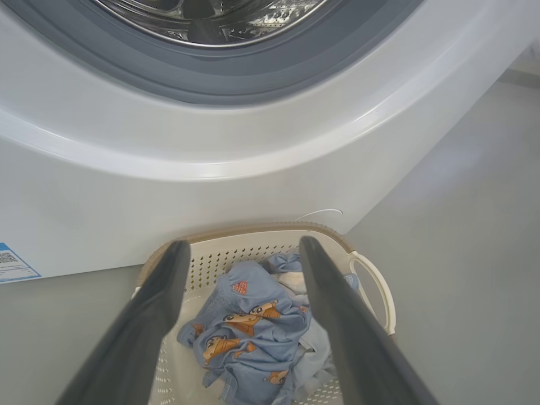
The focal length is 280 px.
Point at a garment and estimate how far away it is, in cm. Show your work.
Pixel: (246, 329)
Endpoints: (205, 303), (289, 371)
Apparent size = sqrt((289 - 205)**2 + (371 - 303)**2) = 108 px
Actual size ~ 13.2 cm
Distance = focal length * actual size / apparent size = 280 * 13.2 / 108 = 34.2 cm
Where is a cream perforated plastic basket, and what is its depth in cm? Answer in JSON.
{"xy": [226, 246], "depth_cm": 37.3}
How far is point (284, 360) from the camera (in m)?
0.336
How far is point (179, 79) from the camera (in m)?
0.212
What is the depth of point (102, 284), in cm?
40.4
